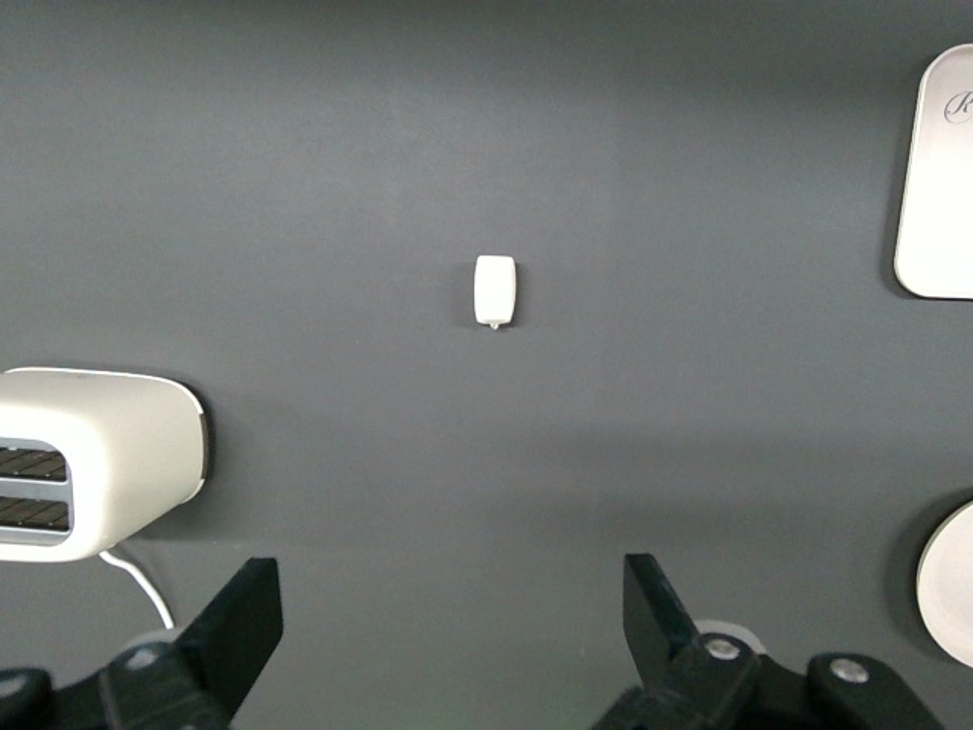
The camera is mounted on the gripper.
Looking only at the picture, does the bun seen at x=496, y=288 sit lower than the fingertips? no
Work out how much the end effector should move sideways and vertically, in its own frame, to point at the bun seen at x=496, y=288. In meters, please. right by 0.014 m / up by 0.105 m
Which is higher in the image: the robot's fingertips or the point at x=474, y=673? the robot's fingertips
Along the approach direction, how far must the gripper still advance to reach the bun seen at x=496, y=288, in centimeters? approx. 39.1 cm
